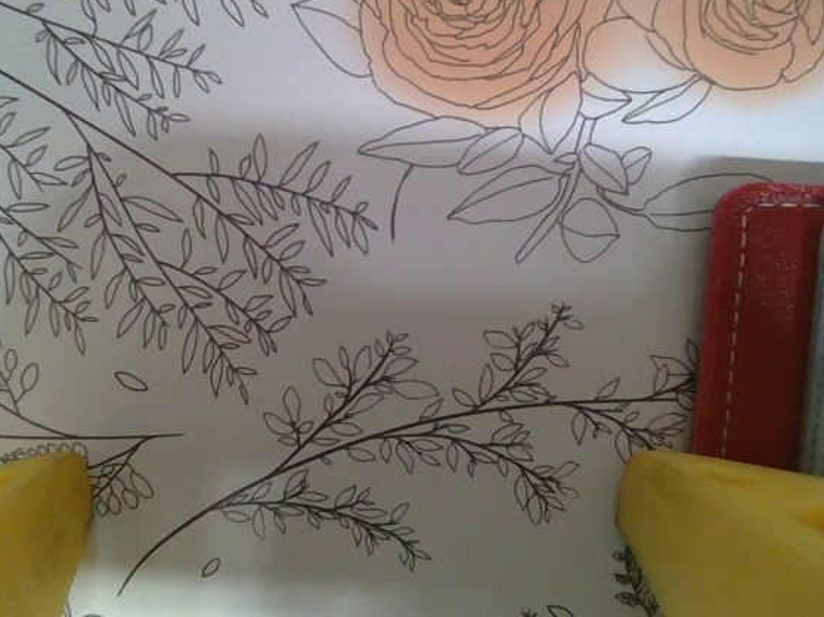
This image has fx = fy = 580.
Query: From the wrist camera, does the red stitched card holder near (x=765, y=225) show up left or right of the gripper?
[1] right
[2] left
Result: [1]
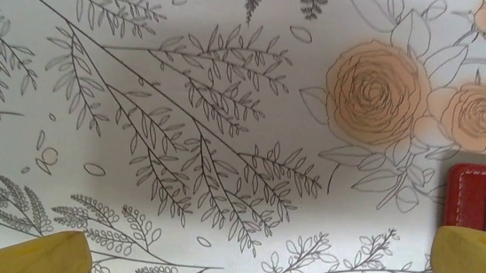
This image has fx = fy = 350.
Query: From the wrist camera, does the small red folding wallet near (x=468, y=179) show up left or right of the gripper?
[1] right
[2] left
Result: [1]
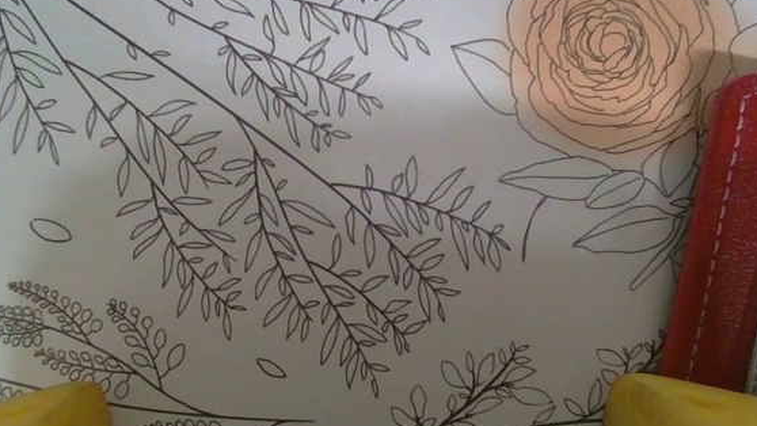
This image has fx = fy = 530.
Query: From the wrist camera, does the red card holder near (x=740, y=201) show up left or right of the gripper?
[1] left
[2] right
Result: [2]
